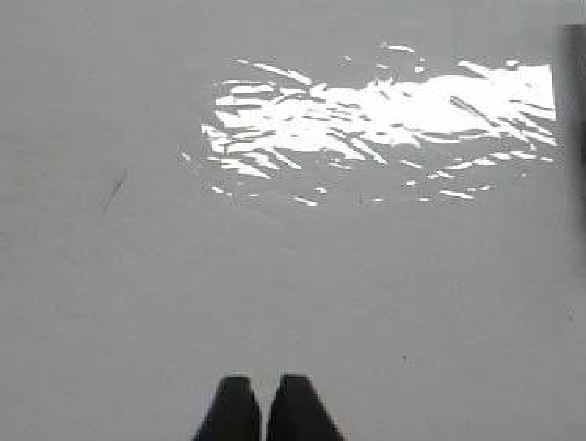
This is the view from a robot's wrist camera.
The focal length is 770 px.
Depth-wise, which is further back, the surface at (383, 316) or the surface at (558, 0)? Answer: the surface at (558, 0)
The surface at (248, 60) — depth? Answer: 31.6 centimetres
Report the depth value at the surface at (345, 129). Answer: 30.8 centimetres
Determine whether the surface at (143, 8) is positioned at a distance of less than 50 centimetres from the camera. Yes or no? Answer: yes
